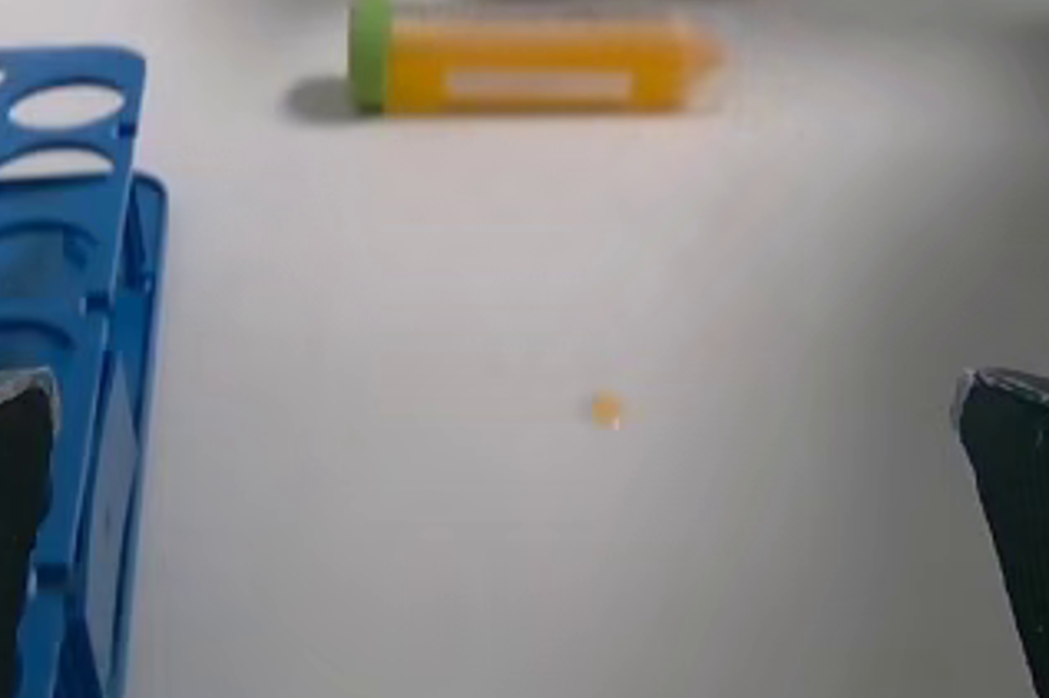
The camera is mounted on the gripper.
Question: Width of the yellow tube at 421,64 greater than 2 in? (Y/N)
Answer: N

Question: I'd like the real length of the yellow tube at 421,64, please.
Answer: Approximately 4 in

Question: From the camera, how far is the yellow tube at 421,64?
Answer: Approximately 15 in

